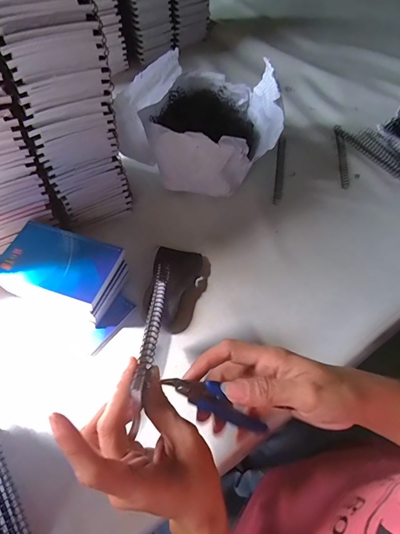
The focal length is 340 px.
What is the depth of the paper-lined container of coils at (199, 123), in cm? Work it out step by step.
Endpoints: (115, 123), (284, 123)
Actual size ≈ 26.4 cm
Apparent size = 284 - 115 = 169 px
Depth = focal length * actual size / apparent size = 340 * 26.4 / 169 = 53.1 cm
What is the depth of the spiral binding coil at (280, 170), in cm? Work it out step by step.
Endpoints: (283, 136), (277, 204)
Actual size ≈ 11.4 cm
Apparent size = sqrt((283 - 277)^2 + (204 - 136)^2) = 68 px
Depth = focal length * actual size / apparent size = 340 * 11.4 / 68 = 57.0 cm
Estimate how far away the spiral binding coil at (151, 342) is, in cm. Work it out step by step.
Endpoints: (165, 264), (136, 403)
Actual size ≈ 12.3 cm
Apparent size = sqrt((165 - 136)^2 + (403 - 264)^2) = 142 px
Depth = focal length * actual size / apparent size = 340 * 12.3 / 142 = 29.5 cm
